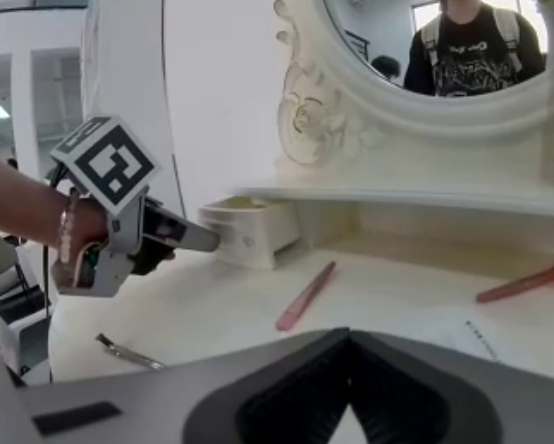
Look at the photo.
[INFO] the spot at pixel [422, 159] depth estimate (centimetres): 29.1
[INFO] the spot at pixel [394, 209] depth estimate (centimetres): 34.2
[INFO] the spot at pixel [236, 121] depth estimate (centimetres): 62.0
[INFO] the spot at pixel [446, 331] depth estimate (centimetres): 15.5
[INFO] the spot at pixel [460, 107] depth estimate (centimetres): 22.4
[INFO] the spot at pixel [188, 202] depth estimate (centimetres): 104.6
